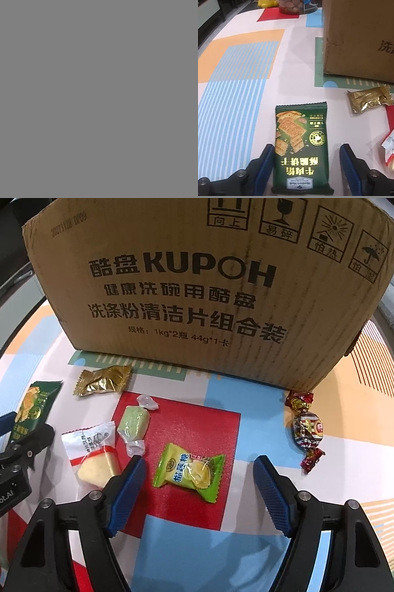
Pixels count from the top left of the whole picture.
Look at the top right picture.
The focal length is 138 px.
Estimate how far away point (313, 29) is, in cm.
21.4
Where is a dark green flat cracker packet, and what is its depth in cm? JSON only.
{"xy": [301, 150], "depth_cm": 11.2}
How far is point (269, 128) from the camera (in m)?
0.131
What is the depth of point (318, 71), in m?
0.165
